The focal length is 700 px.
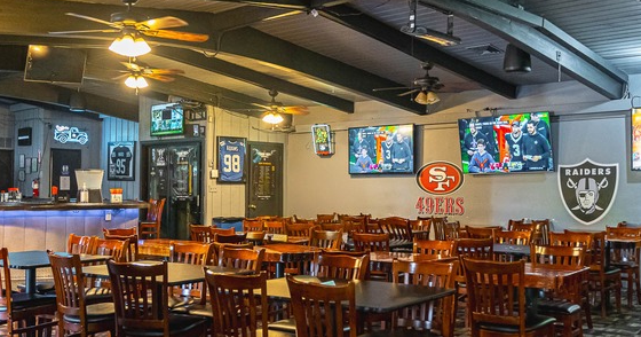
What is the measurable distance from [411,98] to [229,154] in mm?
3856

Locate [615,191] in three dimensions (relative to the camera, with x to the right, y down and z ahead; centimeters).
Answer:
(445, 35, 1051)

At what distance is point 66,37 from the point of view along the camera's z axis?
8469 mm

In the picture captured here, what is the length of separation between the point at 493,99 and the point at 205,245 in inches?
281

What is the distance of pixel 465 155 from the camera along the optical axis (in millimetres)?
11924

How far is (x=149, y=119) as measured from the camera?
49.1 feet

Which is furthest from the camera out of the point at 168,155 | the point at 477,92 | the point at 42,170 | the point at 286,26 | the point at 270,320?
the point at 42,170

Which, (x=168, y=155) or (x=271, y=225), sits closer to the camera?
(x=271, y=225)

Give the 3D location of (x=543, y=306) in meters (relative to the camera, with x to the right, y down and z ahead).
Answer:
(1.71, 1.06, 5.32)

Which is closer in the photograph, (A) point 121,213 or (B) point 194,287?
(B) point 194,287

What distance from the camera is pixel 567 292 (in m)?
6.07

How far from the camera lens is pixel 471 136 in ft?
38.8

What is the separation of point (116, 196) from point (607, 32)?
763 cm

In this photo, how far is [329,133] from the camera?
13.7 metres

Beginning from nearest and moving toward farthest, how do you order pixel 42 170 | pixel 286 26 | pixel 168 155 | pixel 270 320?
1. pixel 270 320
2. pixel 286 26
3. pixel 168 155
4. pixel 42 170

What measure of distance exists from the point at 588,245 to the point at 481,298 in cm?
323

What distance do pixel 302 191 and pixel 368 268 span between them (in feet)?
30.1

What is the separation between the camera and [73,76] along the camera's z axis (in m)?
9.76

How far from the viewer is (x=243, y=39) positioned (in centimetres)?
951

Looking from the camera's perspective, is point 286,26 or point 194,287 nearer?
point 194,287

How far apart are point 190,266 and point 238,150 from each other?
332 inches

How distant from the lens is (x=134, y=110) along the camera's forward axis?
17191mm

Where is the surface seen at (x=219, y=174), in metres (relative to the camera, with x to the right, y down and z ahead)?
(-1.98, 0.12, 13.64)
